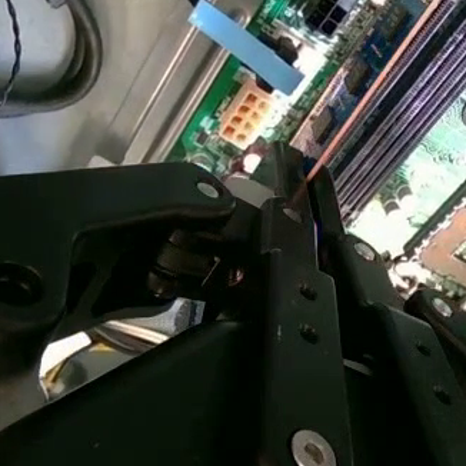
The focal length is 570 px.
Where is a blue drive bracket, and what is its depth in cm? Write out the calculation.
Pixel: (206, 17)
Edge pixels: (194, 7), (296, 88)
Apparent size = sqrt((296 - 194)^2 + (88 - 7)^2) = 130 px
Physical size ≈ 3.6 cm
Depth = focal length * physical size / apparent size = 570 * 3.6 / 130 = 15.8 cm
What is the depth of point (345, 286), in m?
0.113
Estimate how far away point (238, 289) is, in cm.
10.5
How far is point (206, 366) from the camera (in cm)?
7.7
